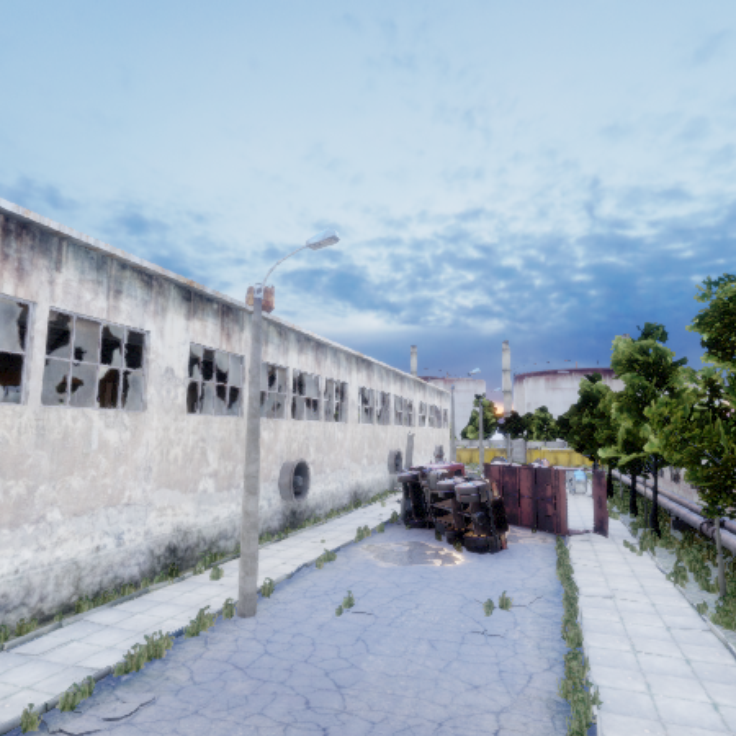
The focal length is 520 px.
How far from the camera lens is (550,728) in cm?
874

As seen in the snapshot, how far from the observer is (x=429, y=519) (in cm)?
2629

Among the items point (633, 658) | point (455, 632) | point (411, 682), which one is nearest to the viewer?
point (411, 682)

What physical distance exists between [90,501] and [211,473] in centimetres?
562

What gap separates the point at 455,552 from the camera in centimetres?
2157

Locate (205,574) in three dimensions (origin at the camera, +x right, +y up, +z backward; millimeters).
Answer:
(-5526, -7019, -17618)

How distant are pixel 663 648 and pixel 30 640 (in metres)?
14.5

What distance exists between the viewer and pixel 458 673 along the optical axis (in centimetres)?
1069

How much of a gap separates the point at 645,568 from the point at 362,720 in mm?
14681

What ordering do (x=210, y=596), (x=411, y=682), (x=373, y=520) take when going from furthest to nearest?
1. (x=373, y=520)
2. (x=210, y=596)
3. (x=411, y=682)

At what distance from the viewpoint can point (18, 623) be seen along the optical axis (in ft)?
39.4

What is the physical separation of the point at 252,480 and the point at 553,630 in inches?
335

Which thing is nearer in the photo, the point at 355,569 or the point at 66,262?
the point at 66,262

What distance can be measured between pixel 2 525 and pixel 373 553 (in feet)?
43.0

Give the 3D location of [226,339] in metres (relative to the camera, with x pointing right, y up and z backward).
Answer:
(-5.75, 1.12, -21.02)

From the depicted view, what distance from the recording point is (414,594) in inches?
623

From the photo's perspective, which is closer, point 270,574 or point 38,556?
point 38,556

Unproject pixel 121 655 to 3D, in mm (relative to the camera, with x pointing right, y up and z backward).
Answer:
(-5282, -6157, -11123)

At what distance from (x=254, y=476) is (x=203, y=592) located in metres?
4.50

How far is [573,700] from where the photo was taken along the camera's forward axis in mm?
9051

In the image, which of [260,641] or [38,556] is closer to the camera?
[260,641]

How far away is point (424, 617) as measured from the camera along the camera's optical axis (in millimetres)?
13871

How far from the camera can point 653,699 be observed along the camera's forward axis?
32.1 feet
